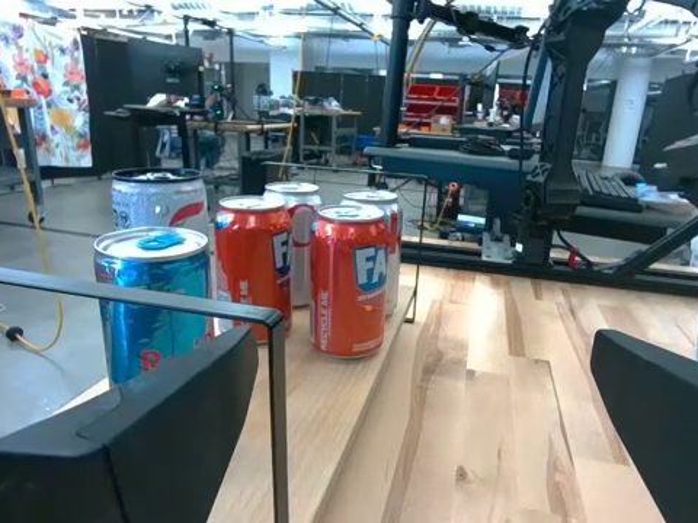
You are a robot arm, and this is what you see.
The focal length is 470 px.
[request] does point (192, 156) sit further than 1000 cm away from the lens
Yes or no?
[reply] No.
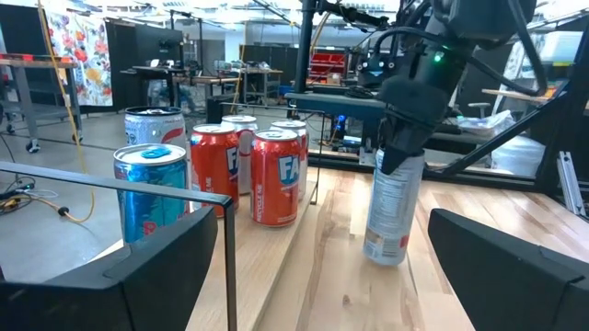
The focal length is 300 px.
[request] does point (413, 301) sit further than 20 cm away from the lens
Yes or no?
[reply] Yes.
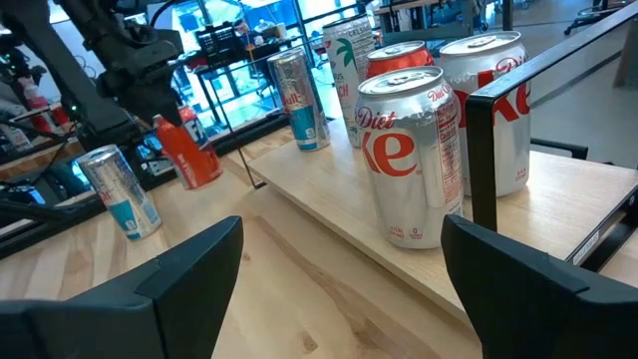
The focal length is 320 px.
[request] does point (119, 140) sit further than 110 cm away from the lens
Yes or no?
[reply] No.
